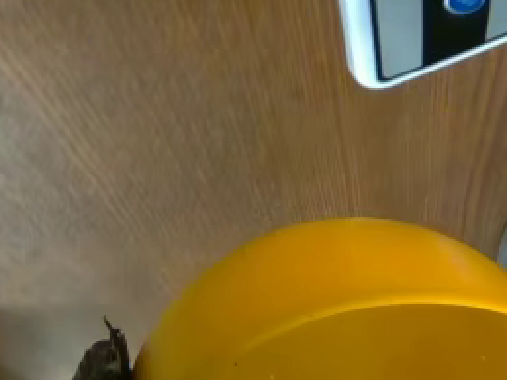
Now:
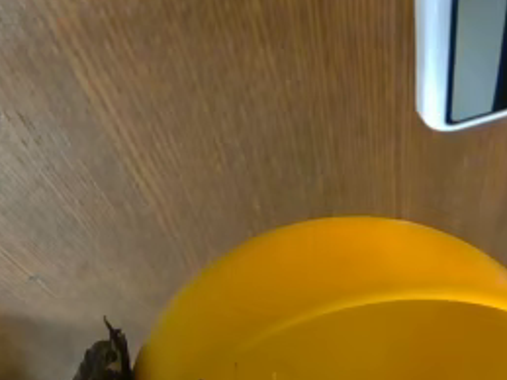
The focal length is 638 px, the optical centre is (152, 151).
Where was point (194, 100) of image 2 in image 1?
[122, 76]
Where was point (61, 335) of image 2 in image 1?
[21, 322]
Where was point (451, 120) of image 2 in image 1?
[383, 77]
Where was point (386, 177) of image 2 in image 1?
[329, 138]
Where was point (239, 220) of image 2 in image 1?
[186, 193]
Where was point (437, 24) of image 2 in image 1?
out of view
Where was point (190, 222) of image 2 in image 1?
[137, 198]
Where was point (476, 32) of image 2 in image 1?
out of view
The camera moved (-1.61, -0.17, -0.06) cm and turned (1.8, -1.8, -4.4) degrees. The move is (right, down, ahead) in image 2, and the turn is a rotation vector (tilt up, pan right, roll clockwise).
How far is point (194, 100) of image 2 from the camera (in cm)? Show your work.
In image 1: (122, 76)
Lens distortion: small
Corrected for the turn = (122, 76) rotated by (-1.8, 1.8, 4.4) degrees = (147, 95)
Shift in x = 147 - 194 = -47 px
Pixels from centre = 147 - 152 = -5 px
Depth = (focal length × move right - pixels from centre × move ahead) / shift = (638 × (-1.61) - (-5) × (-0.06)) / (-47) = (-1027.18 - 0.3) / (-47) = -1027.48 / (-47) = 21.9 cm
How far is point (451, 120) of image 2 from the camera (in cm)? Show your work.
In image 1: (383, 77)
Lens distortion: small
Corrected for the turn = (383, 77) rotated by (-1.8, 1.8, 4.4) degrees = (410, 115)
Shift in x = 410 - 451 = -41 px
Pixels from centre = 410 - 152 = 258 px
Depth = (focal length × move right - pixels from centre × move ahead) / shift = (638 × (-1.61) - 258 × (-0.06)) / (-41) = (-1027.18 - (-15.48)) / (-41) = -1011.7 / (-41) = 24.7 cm
